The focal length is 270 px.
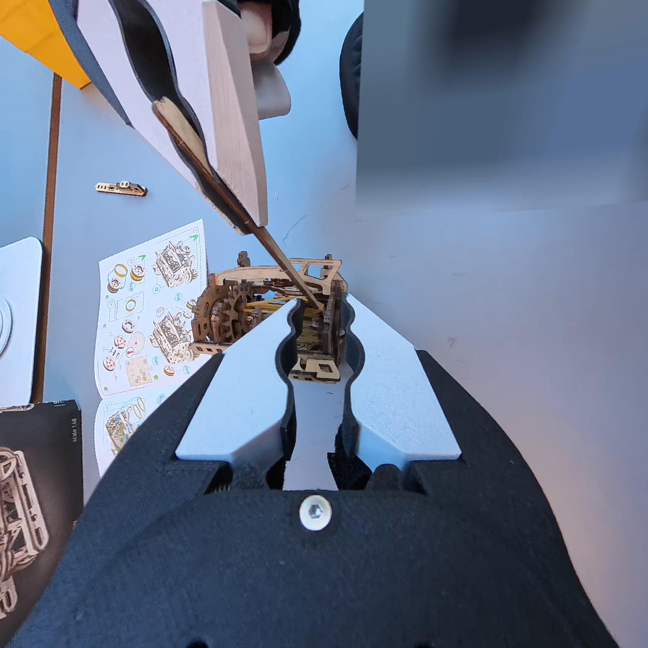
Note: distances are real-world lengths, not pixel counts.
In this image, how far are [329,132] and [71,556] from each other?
27.9 centimetres

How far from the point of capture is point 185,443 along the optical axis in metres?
0.07

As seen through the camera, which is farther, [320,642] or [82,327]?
[82,327]

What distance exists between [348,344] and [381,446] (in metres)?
0.04

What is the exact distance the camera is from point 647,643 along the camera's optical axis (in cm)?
13.4

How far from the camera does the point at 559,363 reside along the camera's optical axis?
0.16 metres

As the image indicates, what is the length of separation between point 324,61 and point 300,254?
0.587 ft

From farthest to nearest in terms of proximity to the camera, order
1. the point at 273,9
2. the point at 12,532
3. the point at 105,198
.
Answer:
the point at 105,198 → the point at 12,532 → the point at 273,9

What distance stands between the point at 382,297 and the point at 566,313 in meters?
0.11

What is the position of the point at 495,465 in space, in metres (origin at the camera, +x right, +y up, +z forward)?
(0.039, -0.032, 0.061)

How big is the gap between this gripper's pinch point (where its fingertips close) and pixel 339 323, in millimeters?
18

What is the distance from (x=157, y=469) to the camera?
61 mm

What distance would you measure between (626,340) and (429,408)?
16.1cm

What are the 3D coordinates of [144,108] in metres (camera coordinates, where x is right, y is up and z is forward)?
(-0.070, 0.084, 0.107)

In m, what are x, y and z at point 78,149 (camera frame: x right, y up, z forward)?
(-0.310, 0.221, 0.344)

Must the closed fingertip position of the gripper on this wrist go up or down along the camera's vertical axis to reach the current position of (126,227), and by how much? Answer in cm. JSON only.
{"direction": "up", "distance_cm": 9.0}

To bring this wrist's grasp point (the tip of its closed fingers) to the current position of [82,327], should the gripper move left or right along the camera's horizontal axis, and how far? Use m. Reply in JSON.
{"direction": "left", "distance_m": 0.264}

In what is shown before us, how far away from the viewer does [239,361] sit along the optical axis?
91 mm

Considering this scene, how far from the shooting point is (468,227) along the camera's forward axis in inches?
7.35

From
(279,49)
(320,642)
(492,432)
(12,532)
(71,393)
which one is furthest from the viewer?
(71,393)

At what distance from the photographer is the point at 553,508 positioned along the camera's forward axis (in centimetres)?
15.3

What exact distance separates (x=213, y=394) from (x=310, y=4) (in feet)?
1.20

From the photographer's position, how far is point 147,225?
0.29 metres

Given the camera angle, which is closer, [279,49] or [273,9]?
[273,9]

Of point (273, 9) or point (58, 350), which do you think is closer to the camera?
point (273, 9)

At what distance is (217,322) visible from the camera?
150mm

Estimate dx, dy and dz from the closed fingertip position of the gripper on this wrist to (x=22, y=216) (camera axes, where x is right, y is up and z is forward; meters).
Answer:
(-0.405, 0.130, 0.212)
